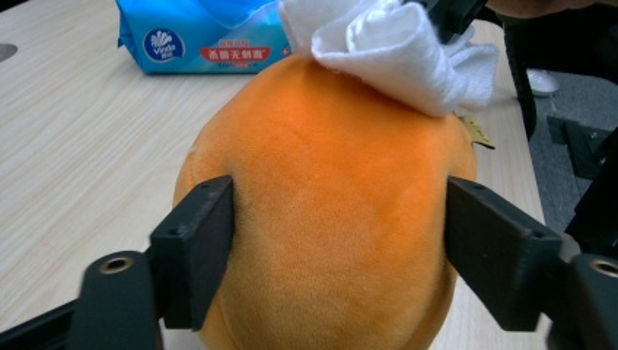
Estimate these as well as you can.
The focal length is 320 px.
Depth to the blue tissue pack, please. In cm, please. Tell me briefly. About 26.6 centimeters.
